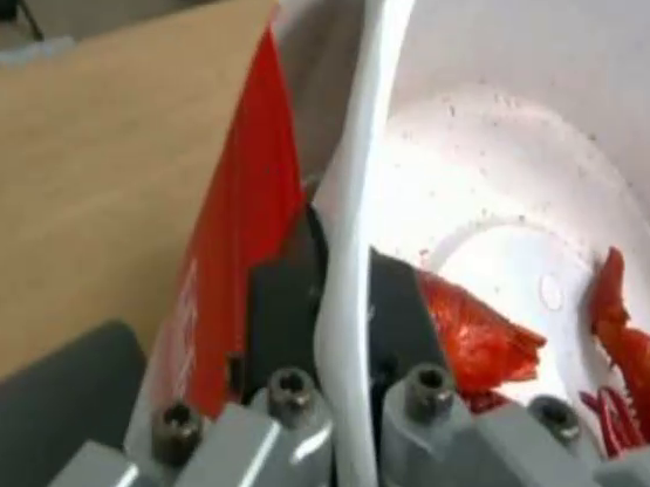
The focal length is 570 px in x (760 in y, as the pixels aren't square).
<question>Guess how far the surface at (8, 109) is from the lens. [centimetres] Format: JSON</question>
<answer>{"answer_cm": 50.7}</answer>
<question>Guess how far the surface at (124, 288) is from the lens. [centimetres] Format: JSON</question>
<answer>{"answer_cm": 44.4}</answer>
<question>Guess how far the surface at (113, 398) is from the lens. [centimetres] Format: JSON</question>
<answer>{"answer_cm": 39.4}</answer>
<question>Guess how far the surface at (79, 375) is from the lens. [centimetres] Format: JSON</question>
<answer>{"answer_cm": 39.6}</answer>
<question>Guess how far the surface at (87, 433) is from the lens. [centimetres] Format: JSON</question>
<answer>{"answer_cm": 37.6}</answer>
<question>Guess how far the surface at (47, 293) is from the lens. [centimetres] Format: JSON</question>
<answer>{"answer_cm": 42.2}</answer>
